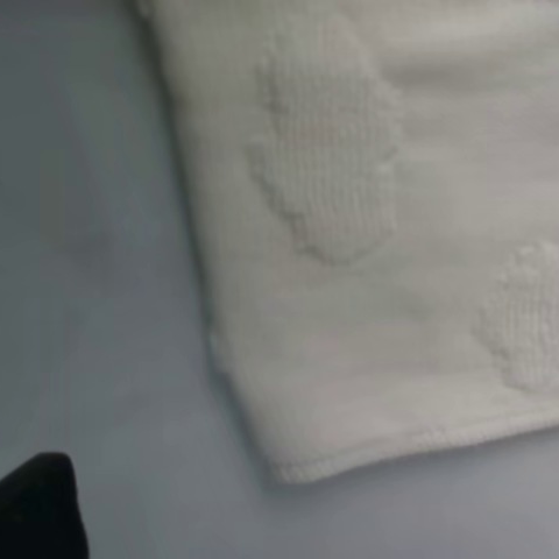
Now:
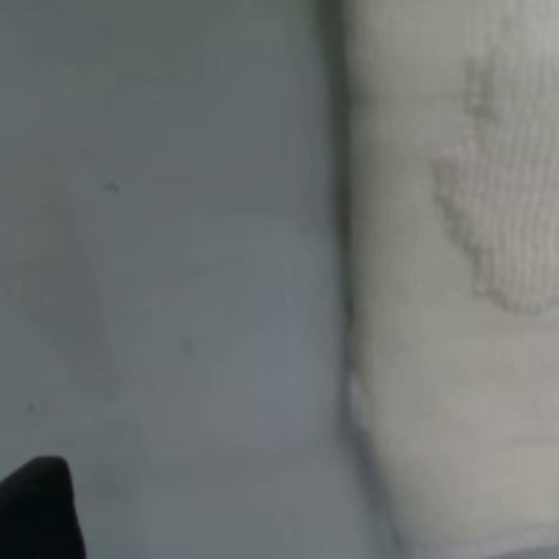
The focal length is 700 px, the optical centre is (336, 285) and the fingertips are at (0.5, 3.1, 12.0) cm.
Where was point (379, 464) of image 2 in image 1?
[241, 401]
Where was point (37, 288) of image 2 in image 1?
out of view
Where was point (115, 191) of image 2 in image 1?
out of view
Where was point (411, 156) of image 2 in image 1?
[226, 144]
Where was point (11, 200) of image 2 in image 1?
out of view
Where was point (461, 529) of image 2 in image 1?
[315, 448]
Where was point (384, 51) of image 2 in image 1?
[193, 66]
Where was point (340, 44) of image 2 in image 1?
[159, 63]
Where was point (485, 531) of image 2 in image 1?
[334, 449]
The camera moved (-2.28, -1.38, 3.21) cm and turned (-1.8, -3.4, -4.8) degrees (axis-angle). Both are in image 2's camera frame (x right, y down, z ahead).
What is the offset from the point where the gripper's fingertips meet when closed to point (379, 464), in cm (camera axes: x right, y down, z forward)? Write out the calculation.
Match in image 1: (241, 401)
Lens distortion: small
With the camera's turn undone = (241, 401) rotated by (1.8, 3.4, 4.8) degrees = (275, 371)
Parallax in x = 275 − 379 = -104 px
Pixels from centre = 275 − 336 = -61 px
Depth = (focal length × move right − pixels from centre × move ahead) / parallax = (700 × (-2.28) − (-61) × 3.21) / (-104) = (-1596 − (-195.81)) / (-104) = -1400.19 / (-104) = 13.5 cm
Right of the camera = (x − centre x) × depth / focal length = (379 − 336) × 13.5 / 700 = 0.8 cm
Down from the camera = (y − centre y) × depth / focal length = (464 − 285) × 13.5 / 700 = 3.5 cm
Offset = (right, down, depth) − fingertips = (0.8, 3.5, 13.5) − (0.5, 3.1, 12.0) = (0.3, 0.4, 1.5) cm
If I closed now, would that point be between the fingertips? maybe
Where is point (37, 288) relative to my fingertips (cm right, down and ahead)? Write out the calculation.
Match in image 1: out of view, so can't triangulate
Estimated depth ≈ 12.4 cm
Right of the camera = (x − centre x) × depth / focal length = (37 − 336) × 12.4 / 700 = -5.3 cm
Down from the camera = (y − centre y) × depth / focal length = (288 − 285) × 12.4 / 700 = 0.1 cm
Offset = (right, down, depth) − fingertips = (-5.3, 0.1, 12.4) − (0.5, 3.1, 12.0) = (-5.8, -3.0, 0.4) cm
If I closed now, would that point be between the fingertips? no
